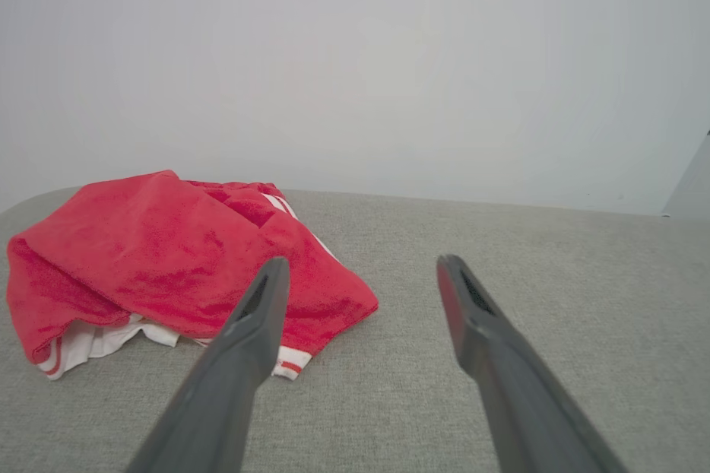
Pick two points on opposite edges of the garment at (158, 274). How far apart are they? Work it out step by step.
Real size ≈ 22.4 cm
Edge pixels: (10, 274), (355, 274)
Size in the image = 355 − 10 = 345 px
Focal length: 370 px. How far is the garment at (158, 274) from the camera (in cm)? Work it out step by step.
Depth = focal length × real size / size in the image = 370 × 22.4 / 345 = 24.0 cm
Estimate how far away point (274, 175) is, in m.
0.58
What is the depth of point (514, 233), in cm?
39.6
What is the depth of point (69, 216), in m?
0.28
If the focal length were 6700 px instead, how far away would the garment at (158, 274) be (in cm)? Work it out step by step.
Depth = focal length × real size / size in the image = 6700 × 22.4 / 345 = 435.0 cm
